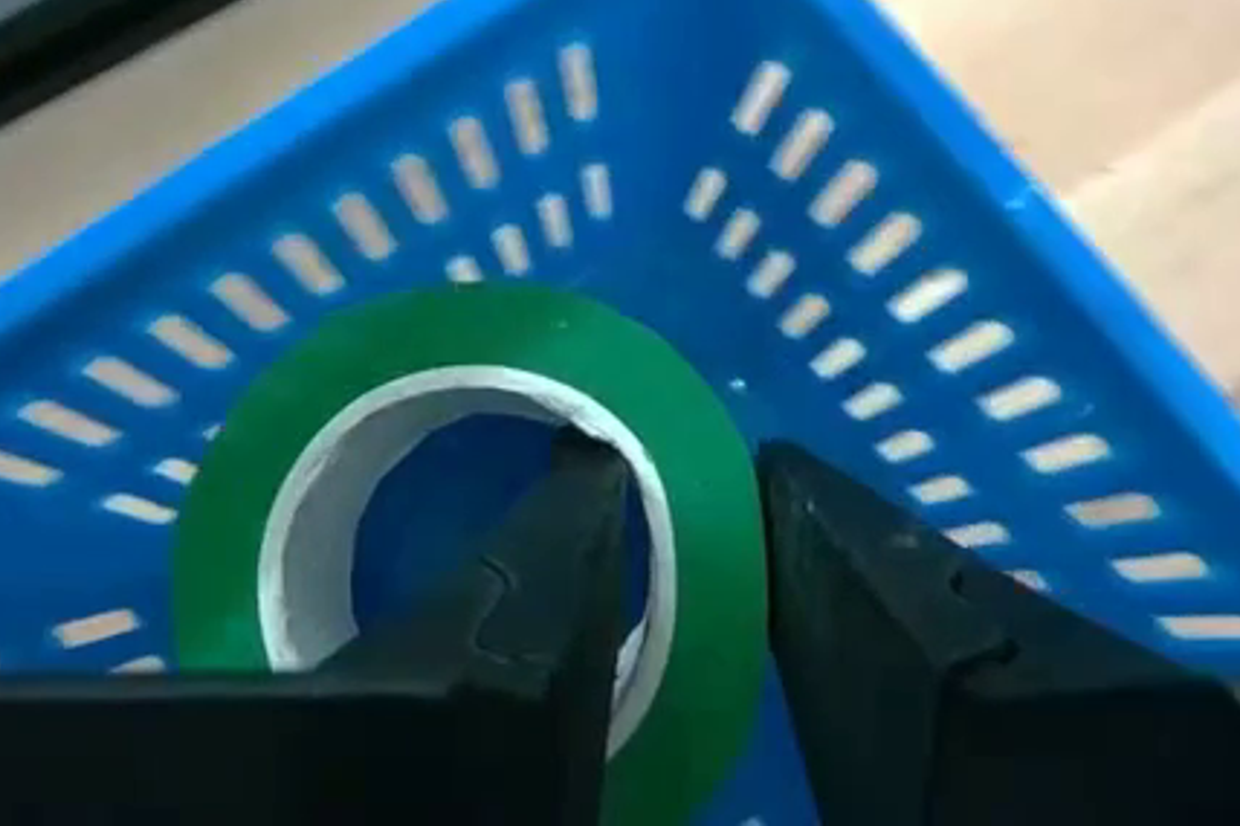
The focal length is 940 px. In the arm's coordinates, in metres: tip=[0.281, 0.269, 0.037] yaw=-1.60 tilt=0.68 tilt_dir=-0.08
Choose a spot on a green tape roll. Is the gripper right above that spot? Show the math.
Green tape roll: at (427, 357)
Where the gripper would land: (691, 477)
Error right in the image ≈ -0.029 m
Error up in the image ≈ 0.011 m
Image right, in the arm's axes = (cos(yaw), sin(yaw)) = (cos(-1.60), sin(-1.60)) = (-0.029, -1.000)
Image up, in the arm's axes = (-sin(yaw), cos(yaw)) = (1.000, -0.029)
Move = error right × image right + error up × image up = -0.029 × (-0.029, -1.000) + 0.011 × (1.000, -0.029) = (0.012, 0.029) m
New position = tip + move = (0.281, 0.269) + (0.012, 0.029) = (0.293, 0.298) m
Length of the move = √(0.012² + 0.029²) = 0.031 m
Lined up (within 0.02 m)? 0.031 ≥ 0.02, so no
